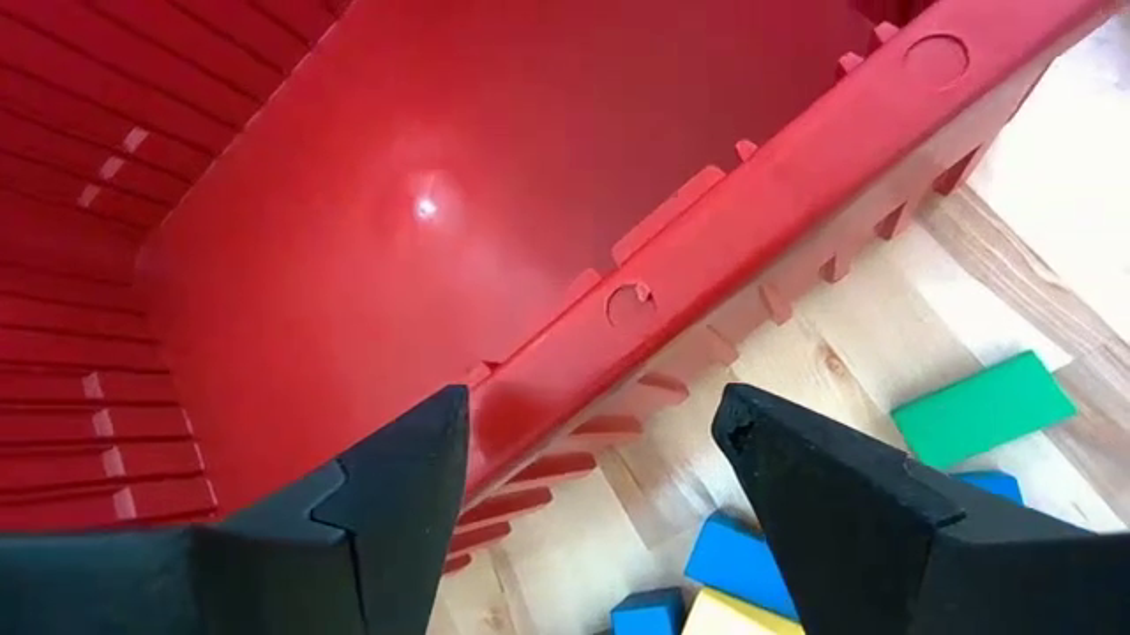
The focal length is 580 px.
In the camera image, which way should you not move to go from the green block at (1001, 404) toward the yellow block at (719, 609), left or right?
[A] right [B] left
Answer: [A] right
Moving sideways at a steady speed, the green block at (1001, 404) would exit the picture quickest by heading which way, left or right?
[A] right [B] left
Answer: [A] right
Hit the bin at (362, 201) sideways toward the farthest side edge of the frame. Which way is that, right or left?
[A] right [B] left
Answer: [A] right
